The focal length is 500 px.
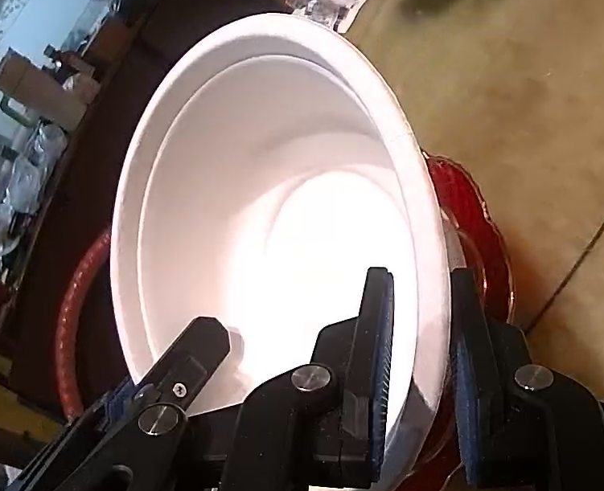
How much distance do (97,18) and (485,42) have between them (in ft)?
3.930

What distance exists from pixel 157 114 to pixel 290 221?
67mm

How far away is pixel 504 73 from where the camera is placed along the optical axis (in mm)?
302

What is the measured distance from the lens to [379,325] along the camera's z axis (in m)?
0.101

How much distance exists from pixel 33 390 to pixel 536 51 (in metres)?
1.100

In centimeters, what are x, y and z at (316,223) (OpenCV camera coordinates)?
(0.5, -0.8, 18.7)

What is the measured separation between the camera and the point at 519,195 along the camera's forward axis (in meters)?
0.260

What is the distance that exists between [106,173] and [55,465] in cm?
104.0

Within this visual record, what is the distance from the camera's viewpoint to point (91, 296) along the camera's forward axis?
40.25 inches

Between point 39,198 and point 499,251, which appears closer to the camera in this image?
point 499,251

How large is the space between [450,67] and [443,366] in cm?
30.2

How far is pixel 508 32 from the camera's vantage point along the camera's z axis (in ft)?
1.023

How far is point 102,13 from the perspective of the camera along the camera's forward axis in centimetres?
117.9

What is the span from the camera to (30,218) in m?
1.031

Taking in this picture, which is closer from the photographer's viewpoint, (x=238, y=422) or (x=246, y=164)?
(x=238, y=422)

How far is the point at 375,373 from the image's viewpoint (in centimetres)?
8.8

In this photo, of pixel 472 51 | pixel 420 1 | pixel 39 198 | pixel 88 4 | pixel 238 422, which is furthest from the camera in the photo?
pixel 88 4

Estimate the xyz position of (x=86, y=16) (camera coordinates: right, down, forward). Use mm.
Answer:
(-628, -585, 1174)

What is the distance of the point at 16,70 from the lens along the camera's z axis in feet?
3.256

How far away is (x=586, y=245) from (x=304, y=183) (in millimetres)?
145

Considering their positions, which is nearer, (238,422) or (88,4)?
(238,422)

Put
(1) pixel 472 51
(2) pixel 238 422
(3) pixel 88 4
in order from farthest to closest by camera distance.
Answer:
(3) pixel 88 4, (1) pixel 472 51, (2) pixel 238 422

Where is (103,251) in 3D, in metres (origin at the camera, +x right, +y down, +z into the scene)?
(-0.441, 0.027, 1.036)
